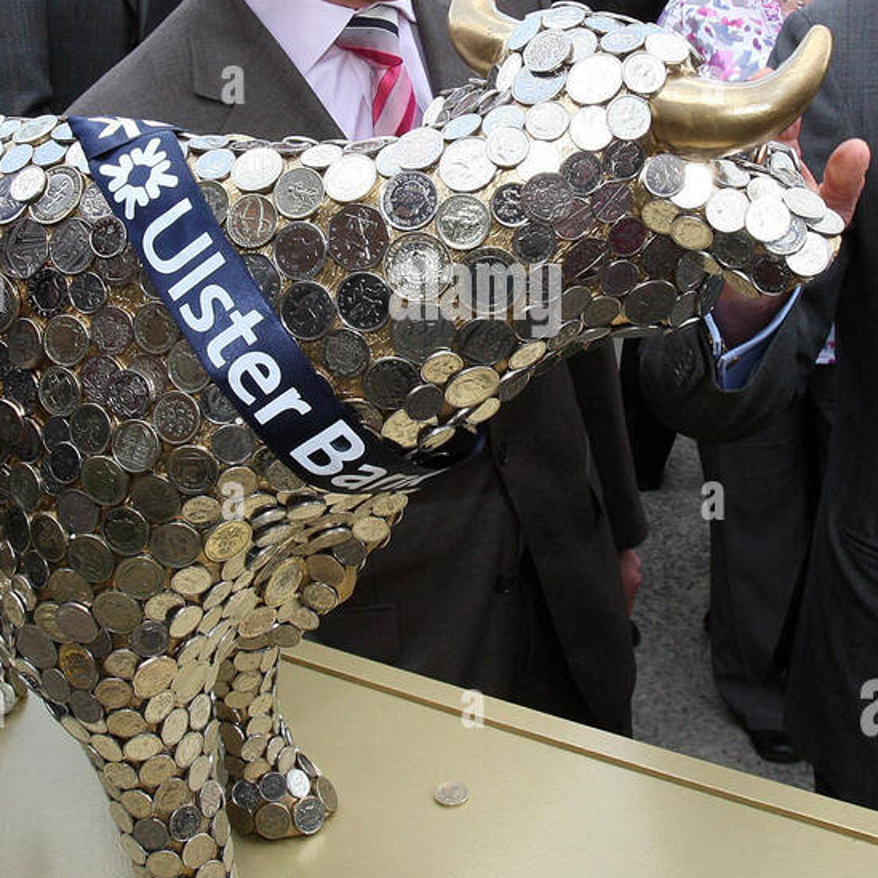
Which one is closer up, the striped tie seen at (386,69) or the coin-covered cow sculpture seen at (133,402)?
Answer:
The coin-covered cow sculpture is closer.
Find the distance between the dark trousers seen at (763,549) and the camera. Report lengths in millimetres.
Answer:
That's 2365 millimetres.
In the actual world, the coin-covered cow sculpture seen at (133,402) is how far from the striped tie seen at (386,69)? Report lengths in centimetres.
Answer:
Roughly 45.2 centimetres in a straight line.
